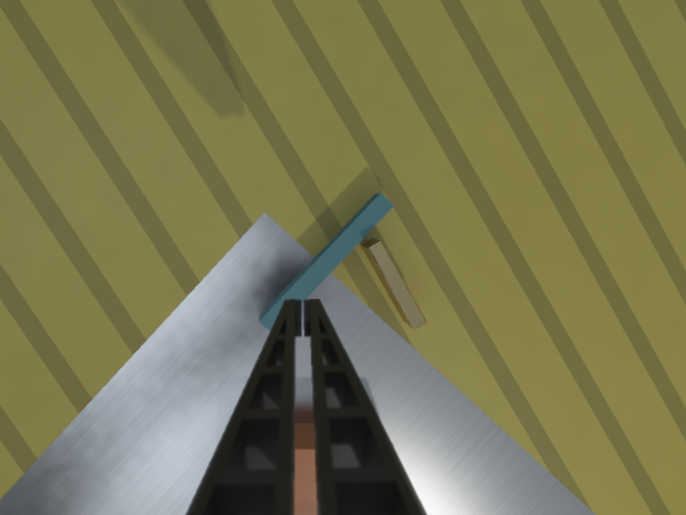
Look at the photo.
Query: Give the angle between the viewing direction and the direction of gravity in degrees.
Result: 12 deg
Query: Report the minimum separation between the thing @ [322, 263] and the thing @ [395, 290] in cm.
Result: 0.4 cm
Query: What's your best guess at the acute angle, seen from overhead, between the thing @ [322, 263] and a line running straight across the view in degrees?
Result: 46 deg
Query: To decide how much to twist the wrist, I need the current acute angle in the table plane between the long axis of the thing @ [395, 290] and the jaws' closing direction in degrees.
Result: 61 deg
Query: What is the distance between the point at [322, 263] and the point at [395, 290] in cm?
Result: 4.5 cm
